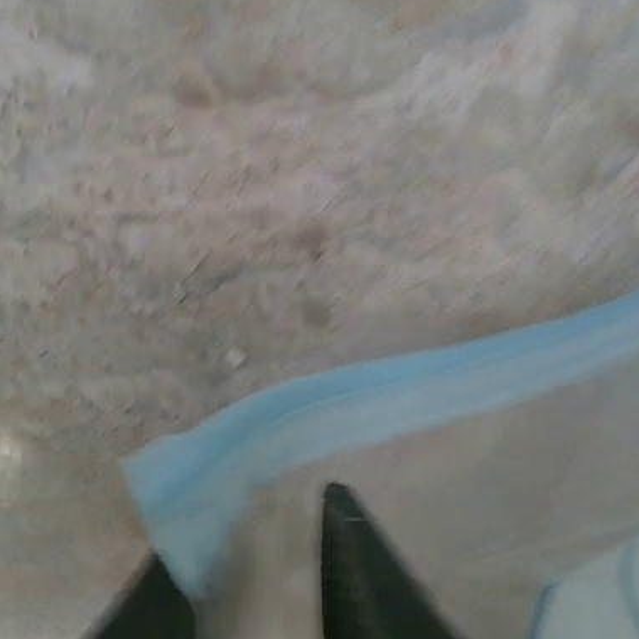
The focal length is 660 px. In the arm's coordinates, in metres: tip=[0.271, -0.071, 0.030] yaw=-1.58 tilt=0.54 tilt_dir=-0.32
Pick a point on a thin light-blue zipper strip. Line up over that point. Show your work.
Thin light-blue zipper strip: pixel (193, 481)
Spot straight below the gripper: (248, 481)
Offset right in the picture ≈ -0.010 m
Offset up in the picture ≈ 0.001 m
Picture right, in the arm's axes = (cos(yaw), sin(yaw)) = (cos(-1.58), sin(-1.58)) = (-0.009, -1.000)
Picture up, in the arm's axes = (-sin(yaw), cos(yaw)) = (1.000, -0.009)
Move = offset right · picture right + offset up · picture up = -0.010 · (-0.009, -1.000) + 0.001 · (1.000, -0.009) = (0.001, 0.010) m
New position = tip + move = (0.271, -0.071) + (0.001, 0.010) = (0.272, -0.061) m
Distance to move = √(0.001² + 0.010²) = 0.010 m
Lined up before moving (within 0.02 m)? 0.010 < 0.02, so yes
